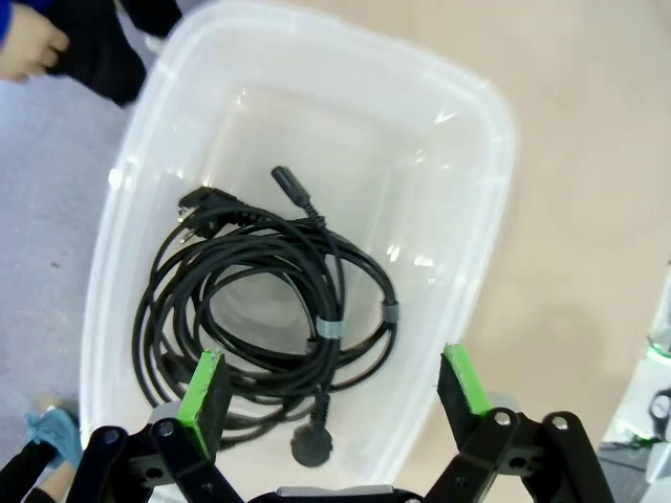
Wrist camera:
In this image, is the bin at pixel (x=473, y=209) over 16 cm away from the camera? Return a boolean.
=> True
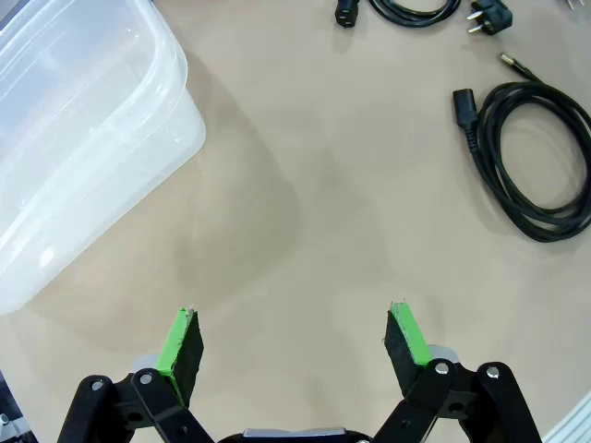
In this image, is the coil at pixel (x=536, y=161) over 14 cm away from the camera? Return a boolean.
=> True
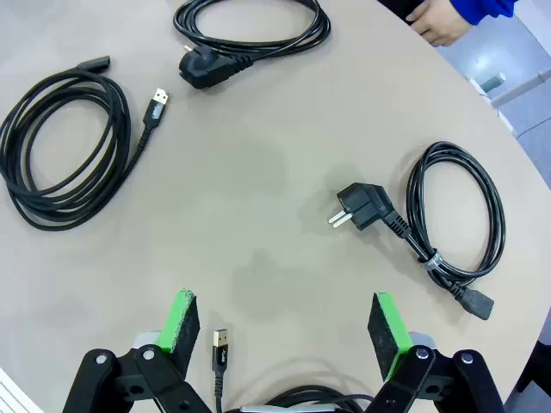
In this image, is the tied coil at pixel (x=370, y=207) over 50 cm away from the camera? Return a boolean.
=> False
